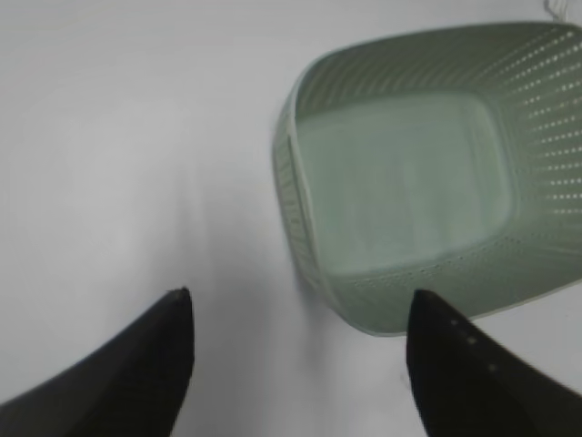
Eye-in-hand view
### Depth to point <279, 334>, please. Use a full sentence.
Looking through the camera, point <279, 334> is about 0.289 m away.

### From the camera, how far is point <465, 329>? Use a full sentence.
Relative to the camera, point <465, 329> sits at a depth of 0.096 m.

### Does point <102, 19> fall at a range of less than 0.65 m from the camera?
Yes

